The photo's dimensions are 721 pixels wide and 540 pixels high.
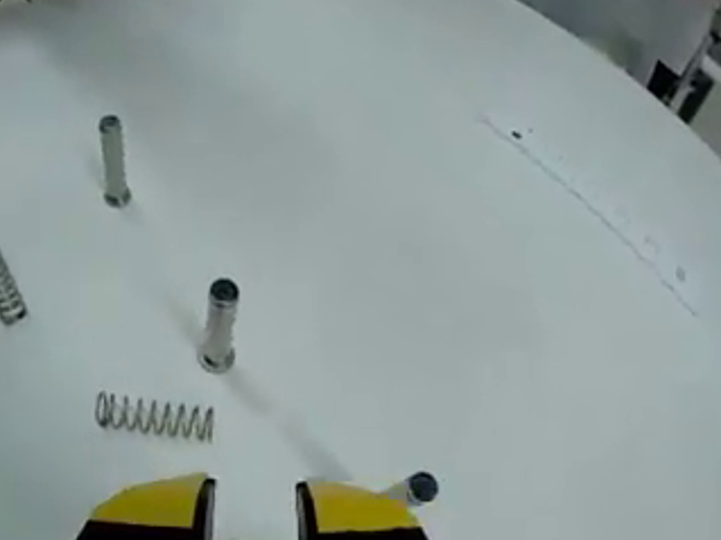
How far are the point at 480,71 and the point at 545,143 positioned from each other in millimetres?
132

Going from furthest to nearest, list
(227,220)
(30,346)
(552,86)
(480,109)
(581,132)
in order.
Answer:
(552,86)
(581,132)
(480,109)
(227,220)
(30,346)

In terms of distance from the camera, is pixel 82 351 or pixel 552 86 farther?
pixel 552 86

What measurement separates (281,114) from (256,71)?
7.0 cm

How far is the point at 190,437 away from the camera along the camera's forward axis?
190 mm

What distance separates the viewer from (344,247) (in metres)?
0.287

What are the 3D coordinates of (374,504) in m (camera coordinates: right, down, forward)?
(0.005, 0.051, 0.096)

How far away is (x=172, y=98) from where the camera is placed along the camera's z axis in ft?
1.095

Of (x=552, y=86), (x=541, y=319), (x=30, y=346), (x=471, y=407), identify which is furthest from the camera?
(x=552, y=86)

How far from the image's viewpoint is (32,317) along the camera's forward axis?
0.196 meters

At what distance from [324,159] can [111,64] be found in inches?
8.22

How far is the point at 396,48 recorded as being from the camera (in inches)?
19.62

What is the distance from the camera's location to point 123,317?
21.4cm

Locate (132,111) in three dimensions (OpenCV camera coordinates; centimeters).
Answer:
(-16.4, -12.0, 31.1)

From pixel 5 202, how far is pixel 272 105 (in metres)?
0.214

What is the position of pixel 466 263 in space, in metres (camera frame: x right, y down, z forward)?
(0.071, -0.004, 0.311)

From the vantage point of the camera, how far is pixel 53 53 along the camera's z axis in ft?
1.106

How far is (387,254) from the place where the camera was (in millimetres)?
294

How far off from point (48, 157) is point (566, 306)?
37.0cm

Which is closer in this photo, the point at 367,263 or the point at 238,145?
the point at 367,263

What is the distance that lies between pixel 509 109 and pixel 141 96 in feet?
1.212

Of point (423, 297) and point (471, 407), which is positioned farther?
point (423, 297)

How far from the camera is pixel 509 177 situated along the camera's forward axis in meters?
0.394
